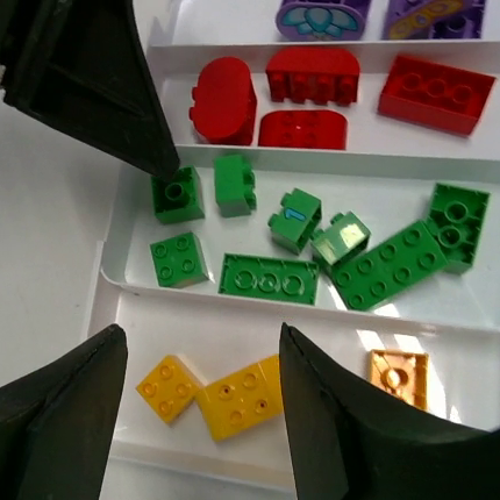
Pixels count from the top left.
To slide the purple lego located at <305, 20> until it touches the small green lego located at <180, 268>, which way, left or right, must the purple lego located at <305, 20> be pushed as seen in the image?

Left

To nest the purple lego located at <305, 20> onto the small green lego located at <180, 268>, which horizontal direction must the purple lego located at <305, 20> move as the camera sees it: left or right?

Left

